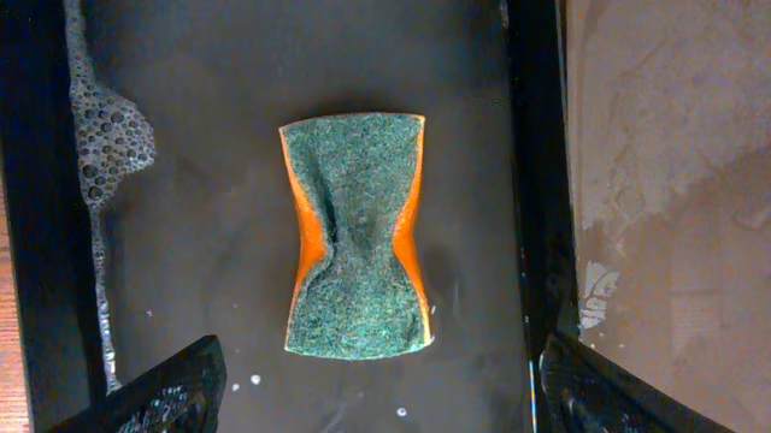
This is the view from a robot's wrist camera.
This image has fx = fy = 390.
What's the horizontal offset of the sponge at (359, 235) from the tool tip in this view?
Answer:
Roughly 0.4 inches left.
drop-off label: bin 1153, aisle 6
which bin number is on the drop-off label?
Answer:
bin 1153
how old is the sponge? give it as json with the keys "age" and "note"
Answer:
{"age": null, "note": "can't tell the sponge's age from a photo"}
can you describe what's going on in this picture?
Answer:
a sponge with a green scouring side and orange edges, pinched in at the middle, lies on a dark wet tray-like surface. there are soap bubbles along the left side and a brownish, damp-looking surface on the right. two dark gripper fingers poke in at the bottom.
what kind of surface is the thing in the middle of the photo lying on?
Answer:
a dark, wet, tray-like surface
